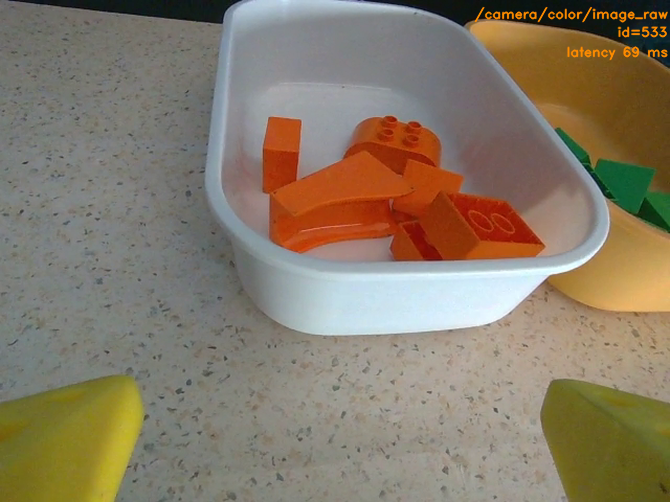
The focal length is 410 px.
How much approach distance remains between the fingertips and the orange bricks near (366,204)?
approx. 5.3in
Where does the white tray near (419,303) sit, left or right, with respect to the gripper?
right
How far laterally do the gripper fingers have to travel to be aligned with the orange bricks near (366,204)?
0.5in to the right
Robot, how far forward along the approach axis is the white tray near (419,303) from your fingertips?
approx. 2.4in
